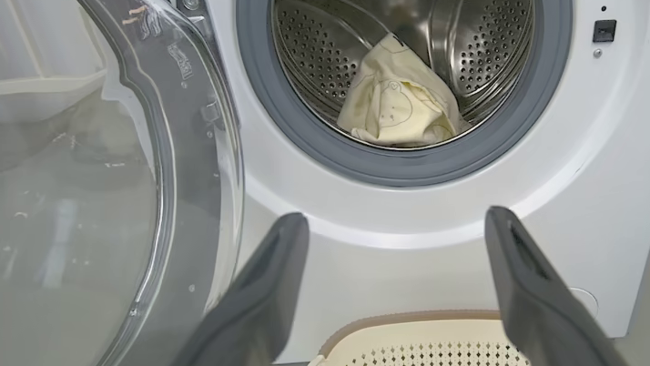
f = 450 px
Of the two, the white washing machine seen at (646,209) and point (160,107), which one is farther back? -> white washing machine seen at (646,209)
How far away does point (422,353) sit from the point where this was shot? [cm] Digits only. -> 54
What's the range from the camera to point (342,348)? [cm] Digits only. -> 53
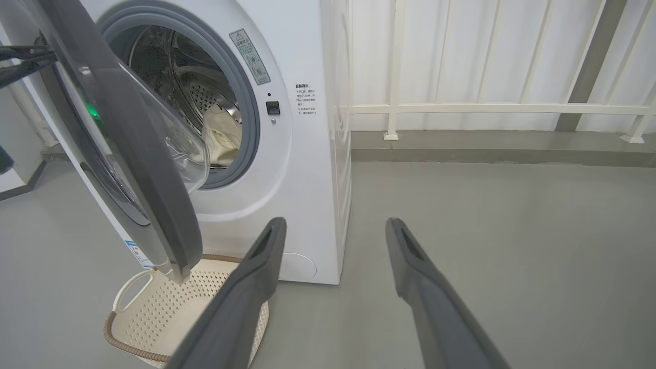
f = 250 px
How far away does the white railing seen at (462,107) sit from the point where this was shot? [cm] Digits only. -> 110
What's the range from the camera to point (588,54)? [cm] Digits only. -> 96
